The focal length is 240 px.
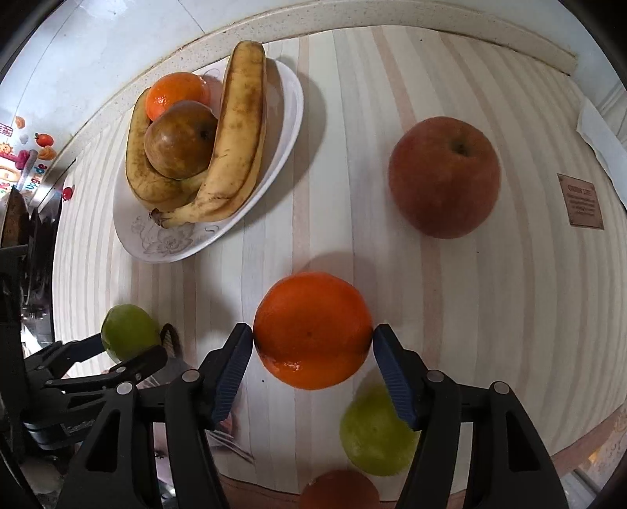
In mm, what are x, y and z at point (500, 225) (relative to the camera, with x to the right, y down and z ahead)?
(133, -29, 131)

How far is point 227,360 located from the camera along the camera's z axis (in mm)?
80

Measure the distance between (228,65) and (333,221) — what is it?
146mm

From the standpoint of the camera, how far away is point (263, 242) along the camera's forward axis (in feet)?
0.550

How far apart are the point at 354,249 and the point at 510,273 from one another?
115mm

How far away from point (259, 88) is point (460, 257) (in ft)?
0.581

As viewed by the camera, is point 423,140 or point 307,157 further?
point 307,157

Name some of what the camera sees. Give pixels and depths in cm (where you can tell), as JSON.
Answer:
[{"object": "large orange", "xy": [311, 329], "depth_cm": 10.4}, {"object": "small brown tag", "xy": [584, 208]}, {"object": "folded cloth", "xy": [599, 126]}, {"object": "stove", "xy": [42, 268]}, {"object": "red apple", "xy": [445, 175], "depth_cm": 9.0}]

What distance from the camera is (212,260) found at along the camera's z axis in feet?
0.577

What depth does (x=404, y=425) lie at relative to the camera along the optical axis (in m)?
0.091

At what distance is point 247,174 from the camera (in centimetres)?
13.8

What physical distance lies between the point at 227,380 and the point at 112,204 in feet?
0.976

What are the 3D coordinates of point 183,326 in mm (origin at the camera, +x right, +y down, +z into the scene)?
(-107, 50, 178)

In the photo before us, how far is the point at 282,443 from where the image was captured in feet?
0.489

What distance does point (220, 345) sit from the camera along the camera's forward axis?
168 millimetres

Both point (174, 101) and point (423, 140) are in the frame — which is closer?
point (423, 140)

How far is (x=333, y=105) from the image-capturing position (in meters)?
0.168

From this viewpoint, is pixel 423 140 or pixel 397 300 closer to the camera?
pixel 423 140
